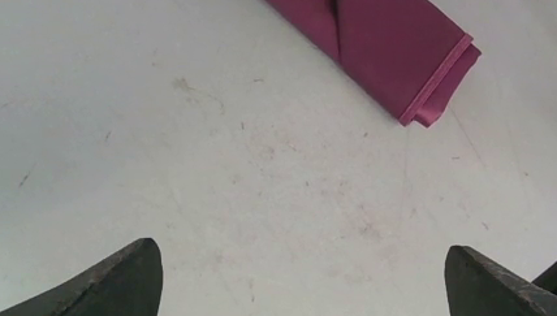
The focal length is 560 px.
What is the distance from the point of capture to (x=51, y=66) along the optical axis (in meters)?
0.40

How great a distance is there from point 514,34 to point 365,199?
0.20m

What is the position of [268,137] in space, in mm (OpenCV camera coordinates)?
(-7, -15, 412)

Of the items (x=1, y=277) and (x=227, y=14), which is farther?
(x=227, y=14)

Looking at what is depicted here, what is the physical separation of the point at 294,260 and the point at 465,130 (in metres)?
0.17

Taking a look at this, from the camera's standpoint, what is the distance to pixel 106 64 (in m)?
0.40

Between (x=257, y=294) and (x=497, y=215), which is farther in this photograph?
(x=497, y=215)

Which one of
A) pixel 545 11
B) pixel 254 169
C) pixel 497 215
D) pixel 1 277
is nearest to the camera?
pixel 1 277

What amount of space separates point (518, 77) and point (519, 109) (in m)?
0.03

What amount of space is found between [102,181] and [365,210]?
0.19m

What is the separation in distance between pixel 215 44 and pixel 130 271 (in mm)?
312

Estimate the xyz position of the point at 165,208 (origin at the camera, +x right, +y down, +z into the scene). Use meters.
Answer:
(-0.077, 0.035, 0.386)

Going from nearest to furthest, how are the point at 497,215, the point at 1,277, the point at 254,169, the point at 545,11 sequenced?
the point at 1,277 < the point at 254,169 < the point at 497,215 < the point at 545,11

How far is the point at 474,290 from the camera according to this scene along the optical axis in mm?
120

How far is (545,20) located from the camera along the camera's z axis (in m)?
0.48

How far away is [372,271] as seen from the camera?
15.87 inches

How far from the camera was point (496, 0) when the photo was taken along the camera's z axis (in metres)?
0.48

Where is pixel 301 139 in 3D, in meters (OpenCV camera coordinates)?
(0.017, -0.013, 0.416)

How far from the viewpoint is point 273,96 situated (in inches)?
16.54

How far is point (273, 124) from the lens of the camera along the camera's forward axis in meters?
0.41

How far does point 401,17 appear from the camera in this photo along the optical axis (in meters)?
0.43

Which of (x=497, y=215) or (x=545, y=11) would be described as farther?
(x=545, y=11)

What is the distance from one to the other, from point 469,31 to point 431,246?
0.18 meters
